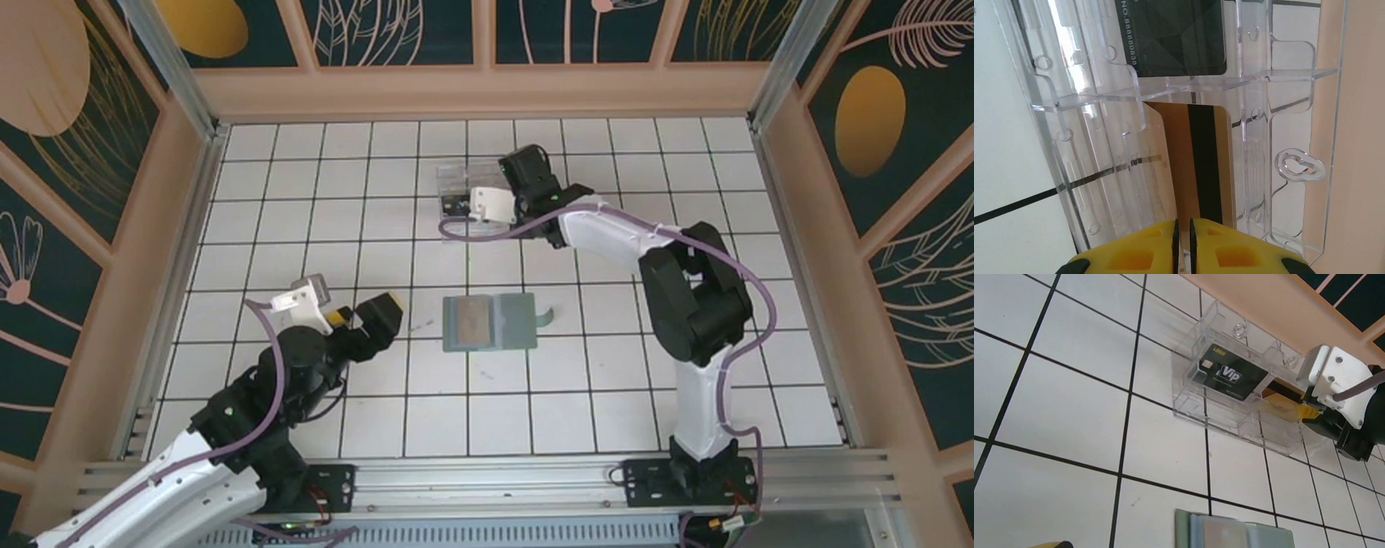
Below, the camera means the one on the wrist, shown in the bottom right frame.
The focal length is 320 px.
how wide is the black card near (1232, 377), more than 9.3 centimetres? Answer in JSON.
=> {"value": false}
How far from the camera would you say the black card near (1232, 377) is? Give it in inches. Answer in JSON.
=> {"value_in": 15.7}
